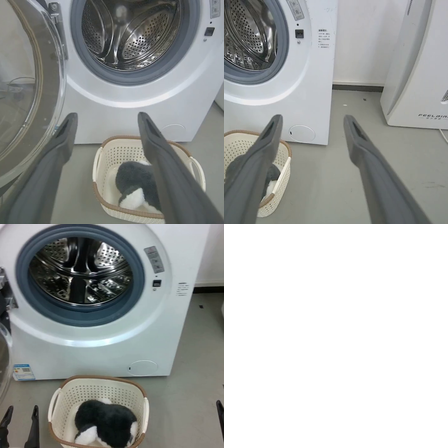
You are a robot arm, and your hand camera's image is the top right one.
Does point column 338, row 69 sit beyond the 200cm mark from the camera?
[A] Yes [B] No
[B] No
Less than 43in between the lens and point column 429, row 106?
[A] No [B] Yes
[B] Yes
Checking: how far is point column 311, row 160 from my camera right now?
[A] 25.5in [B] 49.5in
[A] 25.5in
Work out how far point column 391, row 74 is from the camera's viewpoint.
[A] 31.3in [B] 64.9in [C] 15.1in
[A] 31.3in
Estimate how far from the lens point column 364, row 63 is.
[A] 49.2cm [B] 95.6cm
[B] 95.6cm
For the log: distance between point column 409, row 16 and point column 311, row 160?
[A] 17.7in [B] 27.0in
[B] 27.0in
